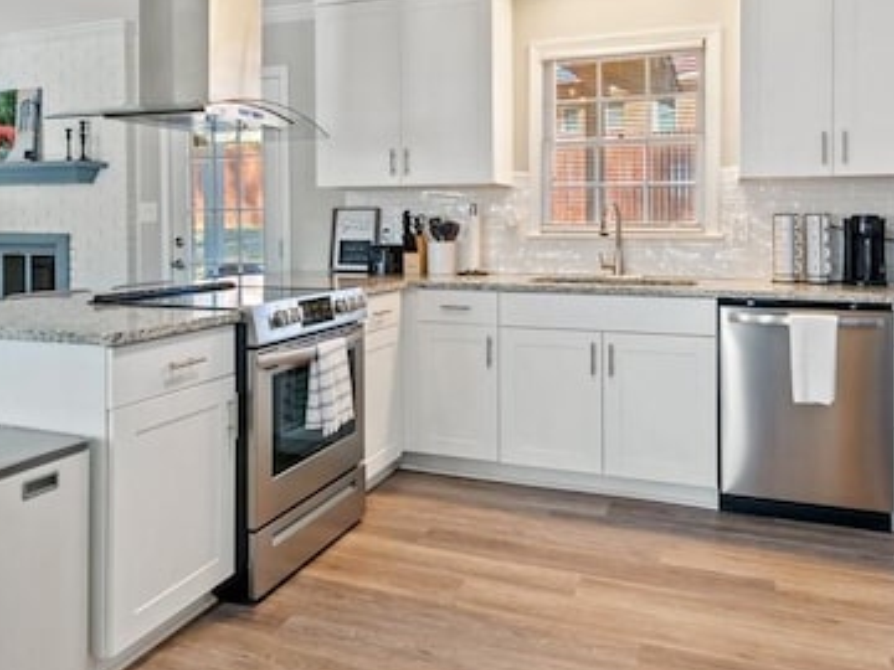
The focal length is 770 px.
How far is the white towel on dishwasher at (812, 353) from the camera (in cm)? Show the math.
Endpoints: (812, 312), (811, 405)
Physical size ≈ 37.1 cm
Size in the image = √((812 - 811)² + (405 - 312)²) = 93 px
Depth = focal length × physical size / size in the image = 770 × 37.1 / 93 = 307.2 cm
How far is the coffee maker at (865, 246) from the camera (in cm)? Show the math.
Endpoints: (865, 214), (864, 286)
Physical size ≈ 32.1 cm
Size in the image = √((865 - 864)² + (286 - 214)²) = 72 px
Depth = focal length × physical size / size in the image = 770 × 32.1 / 72 = 343.3 cm
